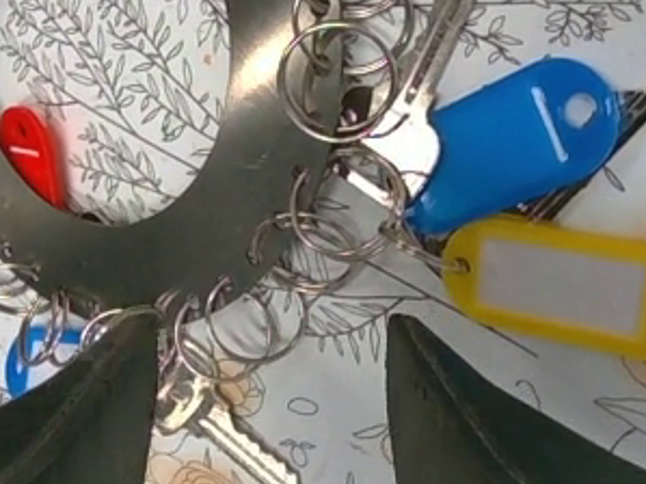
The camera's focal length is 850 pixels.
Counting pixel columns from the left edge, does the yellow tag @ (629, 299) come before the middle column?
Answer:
No
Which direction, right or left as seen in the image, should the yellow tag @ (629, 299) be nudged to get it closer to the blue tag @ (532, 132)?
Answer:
Left
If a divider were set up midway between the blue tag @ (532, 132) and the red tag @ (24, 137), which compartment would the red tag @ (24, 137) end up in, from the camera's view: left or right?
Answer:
Left
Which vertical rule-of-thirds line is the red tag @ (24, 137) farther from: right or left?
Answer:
Right
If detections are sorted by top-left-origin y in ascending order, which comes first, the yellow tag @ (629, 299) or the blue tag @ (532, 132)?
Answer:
The blue tag
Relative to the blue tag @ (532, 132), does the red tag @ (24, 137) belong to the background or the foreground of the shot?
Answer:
The background
